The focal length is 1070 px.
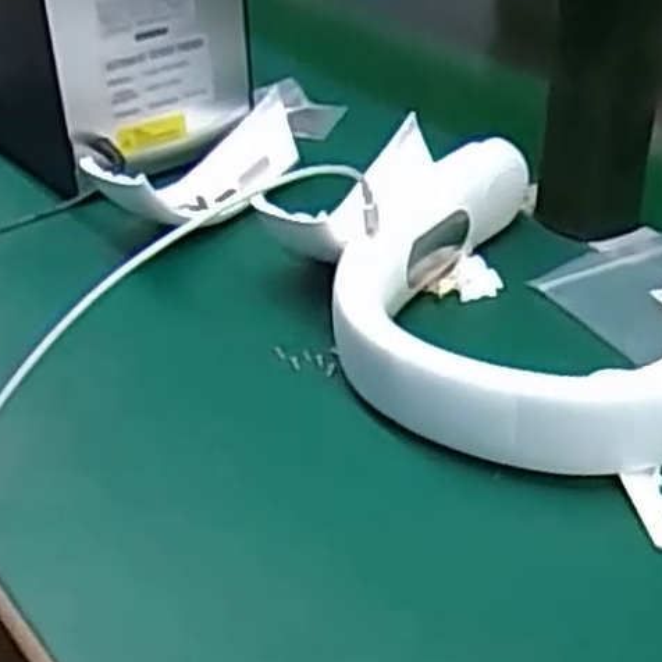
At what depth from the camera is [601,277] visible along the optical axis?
540 millimetres

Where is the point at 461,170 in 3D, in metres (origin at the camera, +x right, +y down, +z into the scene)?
(0.068, -0.084, 0.557)

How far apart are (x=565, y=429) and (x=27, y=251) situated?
0.317 meters

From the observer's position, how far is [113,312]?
0.514 meters

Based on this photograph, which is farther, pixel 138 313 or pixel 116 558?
pixel 138 313

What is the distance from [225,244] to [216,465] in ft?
0.554

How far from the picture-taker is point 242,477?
0.452 m

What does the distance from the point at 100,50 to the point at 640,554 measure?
39.4 centimetres

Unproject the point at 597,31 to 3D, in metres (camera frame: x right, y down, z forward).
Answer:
(0.129, -0.145, 0.517)

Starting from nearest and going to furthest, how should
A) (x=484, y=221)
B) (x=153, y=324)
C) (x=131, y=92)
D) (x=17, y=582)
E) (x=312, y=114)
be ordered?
1. (x=17, y=582)
2. (x=153, y=324)
3. (x=484, y=221)
4. (x=131, y=92)
5. (x=312, y=114)

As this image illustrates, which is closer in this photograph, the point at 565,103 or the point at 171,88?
the point at 565,103

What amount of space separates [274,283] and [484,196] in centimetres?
11.8

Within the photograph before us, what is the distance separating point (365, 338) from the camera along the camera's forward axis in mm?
439

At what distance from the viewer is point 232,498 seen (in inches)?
17.41

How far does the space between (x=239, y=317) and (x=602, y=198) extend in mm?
206

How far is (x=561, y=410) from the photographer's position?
397 mm

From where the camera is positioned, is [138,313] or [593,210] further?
[593,210]

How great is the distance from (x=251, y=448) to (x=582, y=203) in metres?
0.234

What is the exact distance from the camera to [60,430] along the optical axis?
0.462 m

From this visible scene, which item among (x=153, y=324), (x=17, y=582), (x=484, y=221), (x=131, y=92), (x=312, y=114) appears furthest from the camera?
(x=312, y=114)

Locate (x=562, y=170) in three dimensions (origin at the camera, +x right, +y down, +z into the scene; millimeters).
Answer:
(122, -85, 561)

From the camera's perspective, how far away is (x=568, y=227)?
0.585 meters

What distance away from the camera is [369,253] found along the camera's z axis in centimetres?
49.1
